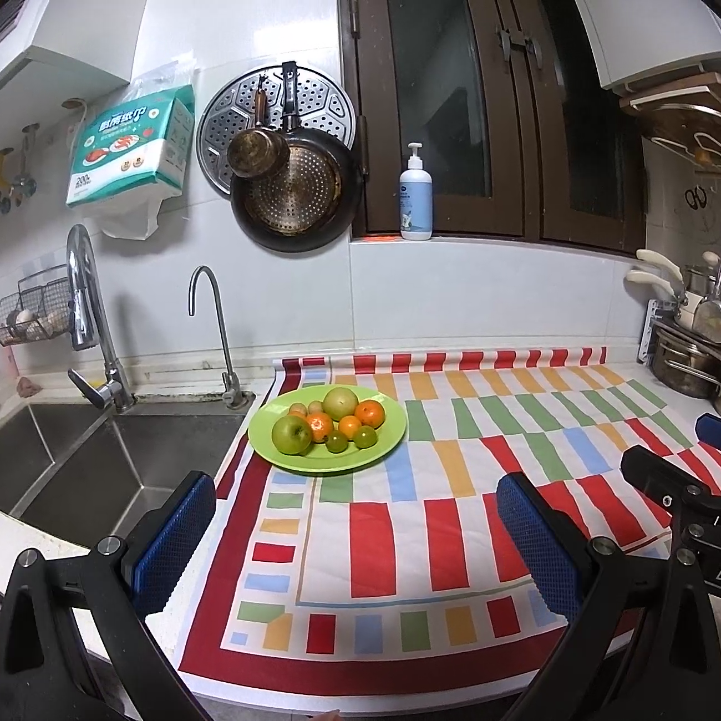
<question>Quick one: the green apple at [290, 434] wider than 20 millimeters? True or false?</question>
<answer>True</answer>
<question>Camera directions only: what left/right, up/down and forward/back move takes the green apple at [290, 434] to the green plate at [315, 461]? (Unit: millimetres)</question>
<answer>29 right; 33 down; 2 forward</answer>
